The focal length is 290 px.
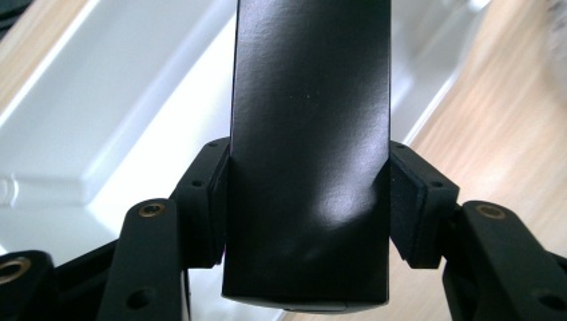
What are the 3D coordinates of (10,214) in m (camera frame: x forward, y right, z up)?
(0.195, -0.185, -0.036)

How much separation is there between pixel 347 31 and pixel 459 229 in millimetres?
70

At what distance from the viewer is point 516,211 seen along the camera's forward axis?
0.661ft

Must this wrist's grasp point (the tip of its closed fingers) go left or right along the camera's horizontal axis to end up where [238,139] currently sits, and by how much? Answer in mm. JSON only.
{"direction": "left", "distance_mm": 25}

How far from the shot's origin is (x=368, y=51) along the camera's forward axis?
97 mm

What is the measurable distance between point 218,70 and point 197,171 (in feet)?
0.609

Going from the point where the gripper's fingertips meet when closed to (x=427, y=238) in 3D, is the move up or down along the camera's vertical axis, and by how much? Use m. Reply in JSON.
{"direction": "down", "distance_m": 0.020}

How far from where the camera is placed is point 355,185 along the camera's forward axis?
0.093 meters

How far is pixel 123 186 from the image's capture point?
246 mm

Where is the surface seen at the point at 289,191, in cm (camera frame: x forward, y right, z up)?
(9.3, 0.2, -1.0)

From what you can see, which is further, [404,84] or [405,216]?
[404,84]

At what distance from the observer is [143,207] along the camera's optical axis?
73 mm

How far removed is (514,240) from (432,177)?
0.077 feet

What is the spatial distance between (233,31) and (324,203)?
0.209 m

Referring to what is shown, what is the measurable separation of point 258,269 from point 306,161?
3.7cm

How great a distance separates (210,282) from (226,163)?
0.557 feet

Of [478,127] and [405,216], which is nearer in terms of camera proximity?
[405,216]

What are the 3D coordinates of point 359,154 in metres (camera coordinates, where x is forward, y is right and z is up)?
(0.094, 0.024, 0.002)

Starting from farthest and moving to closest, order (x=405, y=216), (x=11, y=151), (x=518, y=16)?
(x=518, y=16) > (x=11, y=151) > (x=405, y=216)

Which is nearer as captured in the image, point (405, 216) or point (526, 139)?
point (405, 216)

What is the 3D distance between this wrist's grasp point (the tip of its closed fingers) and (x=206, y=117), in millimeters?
156

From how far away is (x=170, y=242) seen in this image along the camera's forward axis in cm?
6.2

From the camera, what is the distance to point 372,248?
9.0cm

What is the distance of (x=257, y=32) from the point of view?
100 millimetres

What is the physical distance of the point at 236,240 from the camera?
0.092 m

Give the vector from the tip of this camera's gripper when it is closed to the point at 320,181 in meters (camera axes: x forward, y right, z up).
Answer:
(-0.018, 0.002, -0.005)

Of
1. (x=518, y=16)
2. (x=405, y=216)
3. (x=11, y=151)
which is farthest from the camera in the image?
(x=518, y=16)
